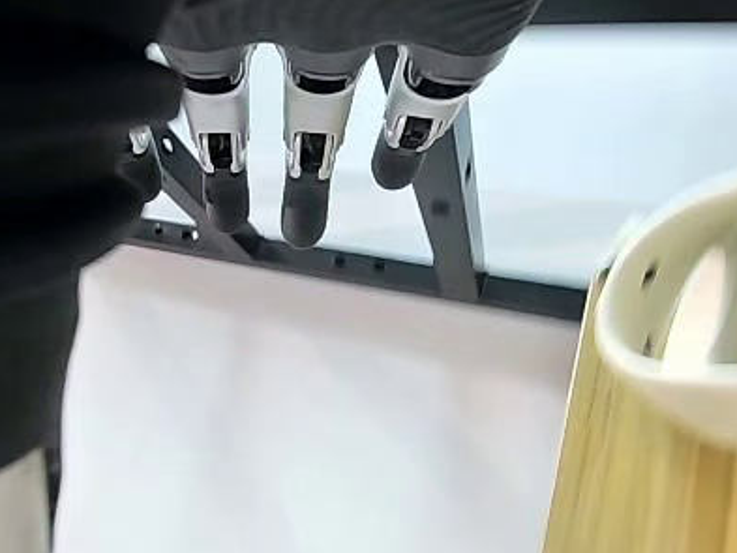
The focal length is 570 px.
Of the point at (77,516) and the point at (207,150), the camera is closer to the point at (207,150).
Of the point at (227,373) and the point at (381,34), the camera is closer to the point at (381,34).
Of the point at (572,527) and the point at (102,445), the camera is closer to the point at (572,527).
In this image, the depth of the point at (419,25) is roughly 0.076m.
The distance separating the point at (102,445) and the point at (77,516) is roughly 0.060m.
The estimated distance from the point at (227,373) to the point at (419,25) is 0.423m.
The point at (381,34) lies at a distance from the point at (207,150) of about 0.075m.
